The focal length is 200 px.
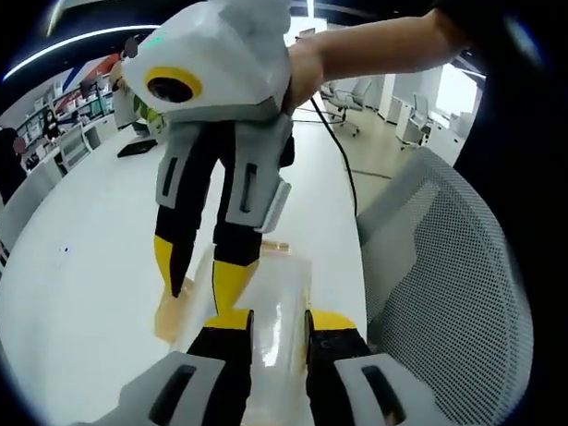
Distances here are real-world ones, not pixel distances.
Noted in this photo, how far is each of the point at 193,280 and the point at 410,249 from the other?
296mm

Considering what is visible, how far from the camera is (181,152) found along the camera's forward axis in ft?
0.370

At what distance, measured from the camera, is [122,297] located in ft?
0.618

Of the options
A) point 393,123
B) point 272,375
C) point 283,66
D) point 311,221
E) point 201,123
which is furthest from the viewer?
point 393,123

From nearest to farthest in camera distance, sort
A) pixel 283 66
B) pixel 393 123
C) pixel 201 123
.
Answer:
pixel 283 66 < pixel 201 123 < pixel 393 123

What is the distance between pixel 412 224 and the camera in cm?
23.2

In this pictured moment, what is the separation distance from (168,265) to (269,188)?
0.091 metres

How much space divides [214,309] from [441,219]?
29.9cm

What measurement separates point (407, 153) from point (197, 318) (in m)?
3.576

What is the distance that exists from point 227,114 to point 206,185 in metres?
0.062

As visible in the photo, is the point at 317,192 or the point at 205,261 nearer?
the point at 205,261

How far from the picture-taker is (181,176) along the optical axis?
114 millimetres

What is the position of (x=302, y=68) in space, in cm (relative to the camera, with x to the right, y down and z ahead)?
(1.3, -10.0, 10.8)

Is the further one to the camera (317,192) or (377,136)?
(377,136)

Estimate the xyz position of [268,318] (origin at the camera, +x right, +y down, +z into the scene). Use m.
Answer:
(-0.018, 0.121, 0.202)

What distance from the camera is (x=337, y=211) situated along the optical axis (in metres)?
0.341

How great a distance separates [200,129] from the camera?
0.110 metres

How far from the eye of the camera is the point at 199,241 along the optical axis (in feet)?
0.905

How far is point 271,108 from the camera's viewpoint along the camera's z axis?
89 mm

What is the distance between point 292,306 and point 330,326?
14.3 cm

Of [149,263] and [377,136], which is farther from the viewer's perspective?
[377,136]

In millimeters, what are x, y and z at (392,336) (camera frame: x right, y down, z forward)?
(142, 160, 188)

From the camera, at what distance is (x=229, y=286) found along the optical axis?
108mm
